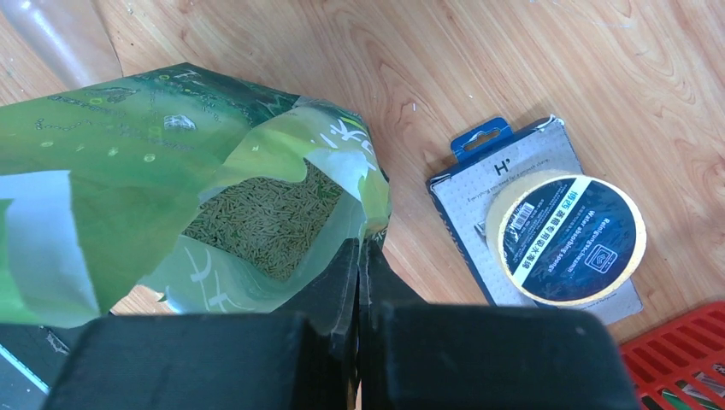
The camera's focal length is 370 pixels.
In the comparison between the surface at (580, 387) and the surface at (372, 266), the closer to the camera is the surface at (580, 387).
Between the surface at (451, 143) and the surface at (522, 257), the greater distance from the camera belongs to the surface at (451, 143).
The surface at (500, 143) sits 30.3 centimeters from the camera.
